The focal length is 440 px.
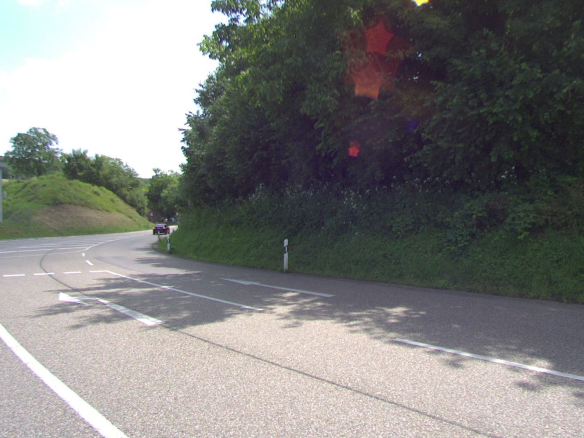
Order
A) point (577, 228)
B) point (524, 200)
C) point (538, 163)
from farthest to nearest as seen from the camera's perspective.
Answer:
point (538, 163) → point (524, 200) → point (577, 228)

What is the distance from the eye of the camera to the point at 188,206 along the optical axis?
34.4 metres

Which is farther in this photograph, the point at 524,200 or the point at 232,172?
the point at 232,172

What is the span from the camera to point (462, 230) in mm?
11356

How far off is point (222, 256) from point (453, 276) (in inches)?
482

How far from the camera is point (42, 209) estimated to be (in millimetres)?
55402

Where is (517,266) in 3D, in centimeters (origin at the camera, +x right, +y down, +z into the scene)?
(522, 106, 969)

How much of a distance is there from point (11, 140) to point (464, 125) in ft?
269

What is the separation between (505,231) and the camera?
1022cm

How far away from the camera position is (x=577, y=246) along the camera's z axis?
928 centimetres

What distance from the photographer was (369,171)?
1676 cm

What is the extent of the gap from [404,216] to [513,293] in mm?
4873

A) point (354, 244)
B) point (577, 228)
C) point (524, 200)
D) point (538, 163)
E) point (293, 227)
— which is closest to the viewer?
point (577, 228)

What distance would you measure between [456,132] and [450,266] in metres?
4.15

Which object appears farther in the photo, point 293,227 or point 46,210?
point 46,210

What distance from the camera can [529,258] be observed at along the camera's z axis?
9741mm

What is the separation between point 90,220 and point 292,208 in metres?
52.6

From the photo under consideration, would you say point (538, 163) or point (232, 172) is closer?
point (538, 163)

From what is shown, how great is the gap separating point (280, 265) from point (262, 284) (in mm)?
5149

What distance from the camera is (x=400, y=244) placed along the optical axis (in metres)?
13.0

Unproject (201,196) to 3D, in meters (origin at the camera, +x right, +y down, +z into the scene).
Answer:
(-6.02, -1.49, 30.12)

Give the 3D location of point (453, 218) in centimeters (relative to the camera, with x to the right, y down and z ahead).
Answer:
(440, -2, 1154)

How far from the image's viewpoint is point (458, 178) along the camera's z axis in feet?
43.2
